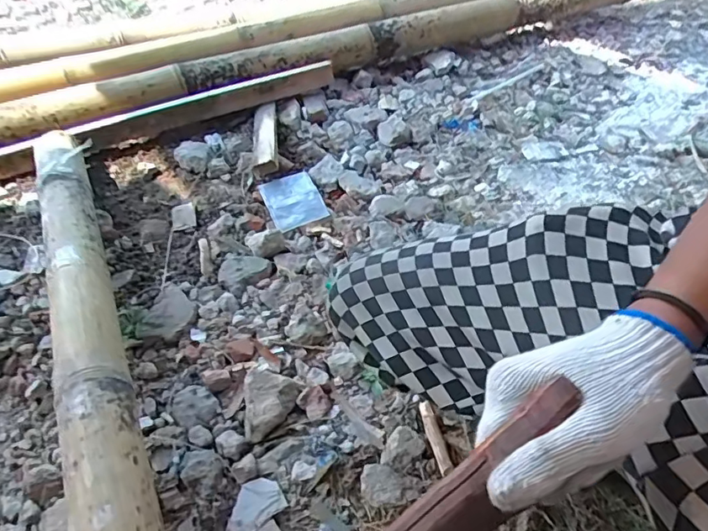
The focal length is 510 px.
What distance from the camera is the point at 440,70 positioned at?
1321 millimetres

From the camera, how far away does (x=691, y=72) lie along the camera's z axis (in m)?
1.310

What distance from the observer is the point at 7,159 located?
3.153 feet

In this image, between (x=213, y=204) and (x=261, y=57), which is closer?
(x=213, y=204)

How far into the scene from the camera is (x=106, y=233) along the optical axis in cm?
91.4

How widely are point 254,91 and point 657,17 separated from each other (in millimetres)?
1303

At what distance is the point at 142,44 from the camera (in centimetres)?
113.3

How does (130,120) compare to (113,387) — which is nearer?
(113,387)

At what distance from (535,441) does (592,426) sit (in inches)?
1.19

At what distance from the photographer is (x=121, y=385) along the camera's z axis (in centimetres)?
59.1

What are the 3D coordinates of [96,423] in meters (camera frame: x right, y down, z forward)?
(-0.269, 0.165, 0.536)

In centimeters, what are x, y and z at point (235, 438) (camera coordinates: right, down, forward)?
(-15.7, 22.8, 67.9)

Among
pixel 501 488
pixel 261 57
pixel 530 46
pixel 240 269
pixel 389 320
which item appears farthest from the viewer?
pixel 530 46

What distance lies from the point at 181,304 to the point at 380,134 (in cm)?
58.9

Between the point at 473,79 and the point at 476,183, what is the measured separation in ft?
1.351

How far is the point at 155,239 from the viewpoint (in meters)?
0.937

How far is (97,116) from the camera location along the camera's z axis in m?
1.041

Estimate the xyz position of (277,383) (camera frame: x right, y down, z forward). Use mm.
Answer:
(-106, 165, 716)

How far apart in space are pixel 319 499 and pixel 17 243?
69.0 centimetres

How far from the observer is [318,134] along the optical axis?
1.141 m

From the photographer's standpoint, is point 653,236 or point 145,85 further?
point 145,85

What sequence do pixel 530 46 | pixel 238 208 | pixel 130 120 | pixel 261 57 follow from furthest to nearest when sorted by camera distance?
pixel 530 46 → pixel 261 57 → pixel 130 120 → pixel 238 208

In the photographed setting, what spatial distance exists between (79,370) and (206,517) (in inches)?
9.12
